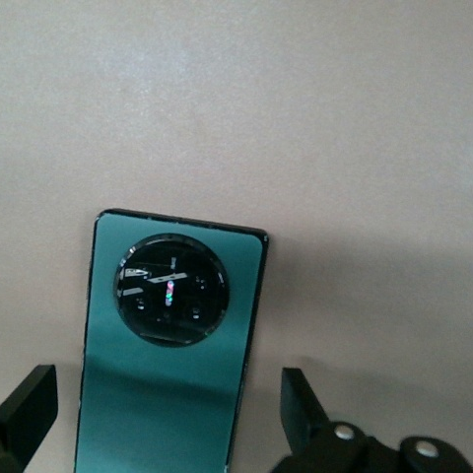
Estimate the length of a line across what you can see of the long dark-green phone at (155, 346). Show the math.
True size ≈ 7.1 cm
Endpoints: (86, 339), (247, 356)
Size in the image = sqrt((247 - 86)^2 + (356 - 339)^2) = 162 px
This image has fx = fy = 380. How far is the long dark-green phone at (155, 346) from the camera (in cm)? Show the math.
Distance = focal length * true size / size in the image = 380 * 7.1 / 162 = 16.7 cm
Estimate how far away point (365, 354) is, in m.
0.164
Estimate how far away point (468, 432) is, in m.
0.165
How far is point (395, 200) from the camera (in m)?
0.154
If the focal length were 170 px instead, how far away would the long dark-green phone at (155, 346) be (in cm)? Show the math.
Distance = focal length * true size / size in the image = 170 * 7.1 / 162 = 7.5 cm
